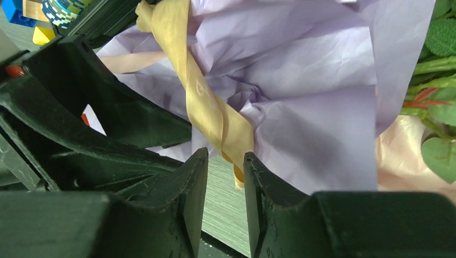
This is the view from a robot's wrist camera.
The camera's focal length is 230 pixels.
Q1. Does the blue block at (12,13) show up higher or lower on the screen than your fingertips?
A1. higher

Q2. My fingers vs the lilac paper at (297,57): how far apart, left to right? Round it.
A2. 5 cm to the right

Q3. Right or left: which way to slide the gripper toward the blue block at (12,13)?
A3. left

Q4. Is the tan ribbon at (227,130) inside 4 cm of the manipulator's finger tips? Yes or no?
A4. yes

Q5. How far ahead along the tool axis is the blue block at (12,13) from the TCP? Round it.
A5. 28 cm

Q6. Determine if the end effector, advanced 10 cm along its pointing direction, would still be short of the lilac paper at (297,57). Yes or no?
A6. no

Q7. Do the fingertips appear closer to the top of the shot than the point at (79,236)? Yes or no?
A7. yes

